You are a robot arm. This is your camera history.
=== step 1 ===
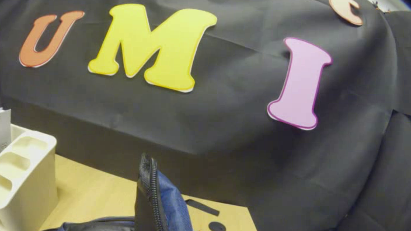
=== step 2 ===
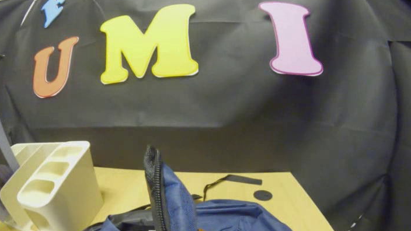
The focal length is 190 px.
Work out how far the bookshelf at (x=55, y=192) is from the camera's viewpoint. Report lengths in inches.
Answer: 8.8 in.
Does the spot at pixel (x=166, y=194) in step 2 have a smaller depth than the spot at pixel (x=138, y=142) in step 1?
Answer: Yes.
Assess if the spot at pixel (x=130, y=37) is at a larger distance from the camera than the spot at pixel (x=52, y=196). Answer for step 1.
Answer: Yes.
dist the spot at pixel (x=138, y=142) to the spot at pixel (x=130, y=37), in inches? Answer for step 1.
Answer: 15.0 in.
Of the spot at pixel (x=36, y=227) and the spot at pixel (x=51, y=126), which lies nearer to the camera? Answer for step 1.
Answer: The spot at pixel (x=36, y=227).
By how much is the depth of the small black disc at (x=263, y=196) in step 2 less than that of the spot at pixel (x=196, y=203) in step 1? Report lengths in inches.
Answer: 3.0 in.
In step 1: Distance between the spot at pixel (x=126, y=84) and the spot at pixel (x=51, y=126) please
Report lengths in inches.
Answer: 13.5 in.
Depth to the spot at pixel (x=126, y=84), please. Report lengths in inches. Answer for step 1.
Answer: 20.8 in.
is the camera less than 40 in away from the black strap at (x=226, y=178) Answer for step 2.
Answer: Yes.
